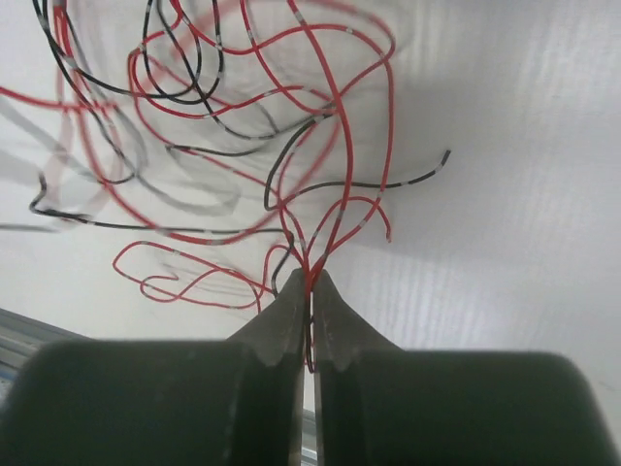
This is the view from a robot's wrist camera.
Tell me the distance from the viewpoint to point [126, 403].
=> 3.1 cm.
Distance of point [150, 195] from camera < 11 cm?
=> no
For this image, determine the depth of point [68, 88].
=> Estimated at 18.2 cm.
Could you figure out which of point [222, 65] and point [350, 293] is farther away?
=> Point [350, 293] is further.
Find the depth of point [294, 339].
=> Point [294, 339] sits about 8.3 cm away.
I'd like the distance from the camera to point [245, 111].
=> Point [245, 111] sits about 15.6 cm away.
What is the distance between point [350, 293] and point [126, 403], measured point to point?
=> approx 15.4 cm
